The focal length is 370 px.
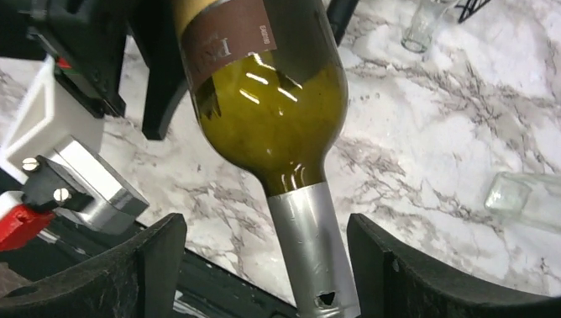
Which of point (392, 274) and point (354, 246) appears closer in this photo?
point (392, 274)

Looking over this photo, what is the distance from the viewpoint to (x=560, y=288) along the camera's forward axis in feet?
1.465

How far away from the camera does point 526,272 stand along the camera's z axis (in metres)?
0.446

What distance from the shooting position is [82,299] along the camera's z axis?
71mm

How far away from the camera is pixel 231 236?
440mm

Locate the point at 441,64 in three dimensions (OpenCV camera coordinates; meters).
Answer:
(0.194, -0.114, 0.442)

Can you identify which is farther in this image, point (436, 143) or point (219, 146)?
point (436, 143)

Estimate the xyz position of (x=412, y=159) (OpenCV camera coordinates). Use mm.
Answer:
(161, 1, 443)

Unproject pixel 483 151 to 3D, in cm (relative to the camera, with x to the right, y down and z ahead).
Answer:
(24.8, -1.0, 44.4)

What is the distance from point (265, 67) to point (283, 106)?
1.7 centimetres

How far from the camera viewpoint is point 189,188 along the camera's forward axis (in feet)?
1.441

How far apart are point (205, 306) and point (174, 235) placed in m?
0.349

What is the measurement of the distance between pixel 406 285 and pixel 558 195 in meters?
0.483

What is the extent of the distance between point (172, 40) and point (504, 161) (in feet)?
1.353

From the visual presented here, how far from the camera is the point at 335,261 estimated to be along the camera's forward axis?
0.147 metres

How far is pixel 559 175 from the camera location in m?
0.445

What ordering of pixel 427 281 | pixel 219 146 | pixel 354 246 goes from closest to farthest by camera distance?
pixel 427 281
pixel 354 246
pixel 219 146

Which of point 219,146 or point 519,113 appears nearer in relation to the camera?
point 219,146

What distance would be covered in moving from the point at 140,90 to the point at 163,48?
23.5 centimetres

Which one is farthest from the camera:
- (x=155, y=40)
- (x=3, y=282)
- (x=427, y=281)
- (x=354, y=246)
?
(x=3, y=282)

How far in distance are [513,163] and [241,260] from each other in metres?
0.354

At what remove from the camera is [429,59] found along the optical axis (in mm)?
442

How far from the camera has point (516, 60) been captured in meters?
0.444
